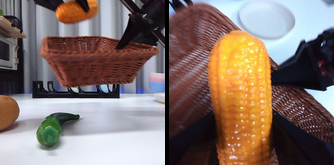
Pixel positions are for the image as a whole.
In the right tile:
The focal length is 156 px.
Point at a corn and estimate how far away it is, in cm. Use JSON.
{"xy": [240, 99], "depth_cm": 10.1}
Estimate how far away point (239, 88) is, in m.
0.100
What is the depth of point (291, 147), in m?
0.087
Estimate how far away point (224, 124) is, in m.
0.105
